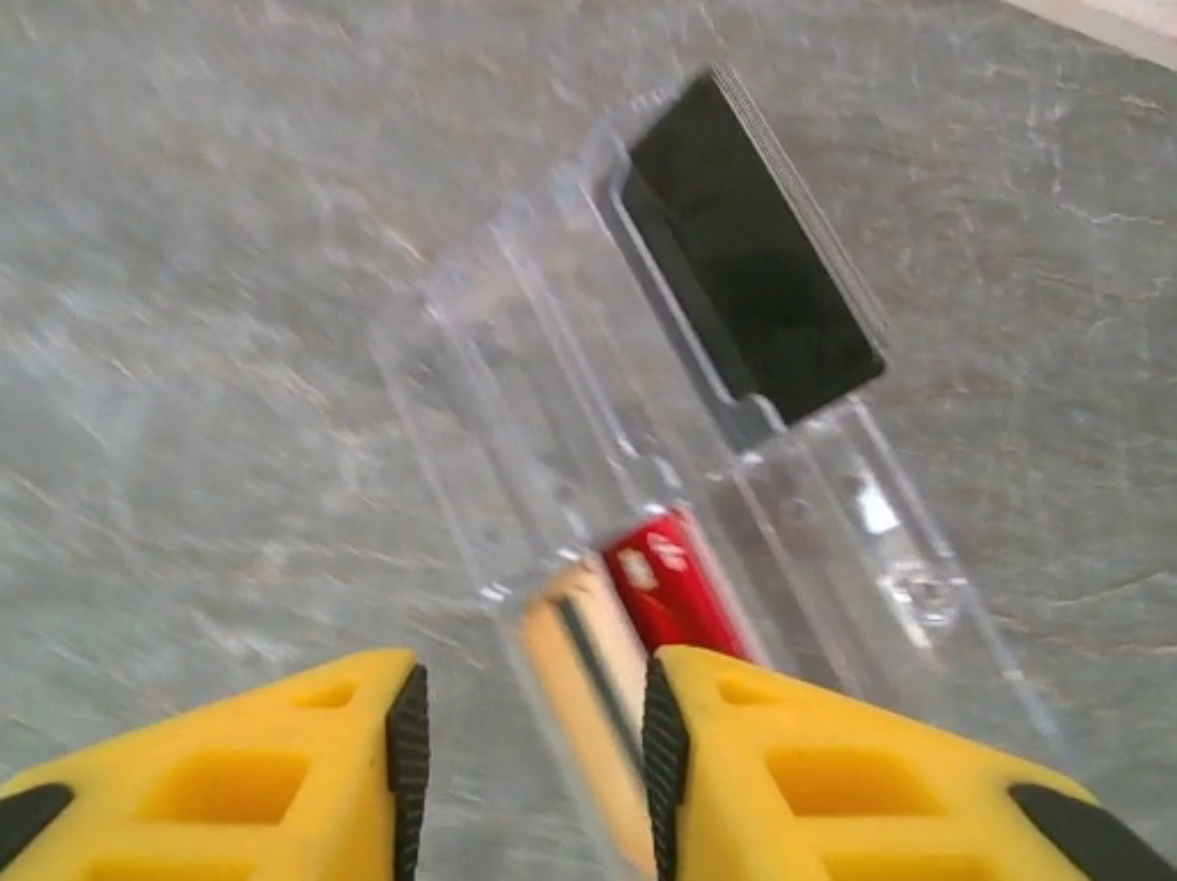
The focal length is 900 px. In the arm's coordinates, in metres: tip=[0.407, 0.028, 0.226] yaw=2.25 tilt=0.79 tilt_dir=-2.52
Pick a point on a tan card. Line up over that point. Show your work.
Tan card: at (583, 689)
Going straight down, the gripper lands at: (496, 672)
Offset right in the picture ≈ 0.025 m
Offset up in the picture ≈ -0.005 m
Picture right, in the arm's axes = (cos(yaw), sin(yaw)) = (cos(2.25), sin(2.25)) = (-0.628, 0.778)
Picture up, in the arm's axes = (-sin(yaw), cos(yaw)) = (-0.778, -0.628)
Move = offset right * picture right + offset up * picture up = 0.025 * (-0.628, 0.778) + (-0.005) * (-0.778, -0.628) = (-0.012, 0.023) m
New position = tip + move = (0.407, 0.028) + (-0.012, 0.023) = (0.395, 0.051) m
Length of the move = sqrt((-0.012)^2 + 0.023^2) = 0.026 m
Lined up to begin with (within 0.02 m)? 0.026 >= 0.02, so no
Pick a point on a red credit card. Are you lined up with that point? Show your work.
Red credit card: at (675, 590)
Going straight down, the gripper lands at: (496, 672)
Offset right in the picture ≈ 0.047 m
Offset up in the picture ≈ 0.022 m
Picture right, in the arm's axes = (cos(yaw), sin(yaw)) = (cos(2.25), sin(2.25)) = (-0.628, 0.778)
Picture up, in the arm's axes = (-sin(yaw), cos(yaw)) = (-0.778, -0.628)
Move = offset right * picture right + offset up * picture up = 0.047 * (-0.628, 0.778) + 0.022 * (-0.778, -0.628) = (-0.047, 0.023) m
New position = tip + move = (0.407, 0.028) + (-0.047, 0.023) = (0.360, 0.051) m
Length of the move = sqrt((-0.047)^2 + 0.023^2) = 0.052 m
Lined up (within 0.02 m)? 0.052 >= 0.02, so no
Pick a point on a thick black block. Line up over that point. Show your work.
Thick black block: at (753, 246)
Going straight down, the gripper lands at: (496, 672)
Offset right in the picture ≈ 0.063 m
Offset up in the picture ≈ 0.105 m
Picture right, in the arm's axes = (cos(yaw), sin(yaw)) = (cos(2.25), sin(2.25)) = (-0.628, 0.778)
Picture up, in the arm's axes = (-sin(yaw), cos(yaw)) = (-0.778, -0.628)
Move = offset right * picture right + offset up * picture up = 0.063 * (-0.628, 0.778) + 0.105 * (-0.778, -0.628) = (-0.121, -0.017) m
New position = tip + move = (0.407, 0.028) + (-0.121, -0.017) = (0.286, 0.011) m
Length of the move = sqrt((-0.121)^2 + (-0.017)^2) = 0.122 m
Lined up to begin with (within 0.02 m)? 0.122 >= 0.02, so no
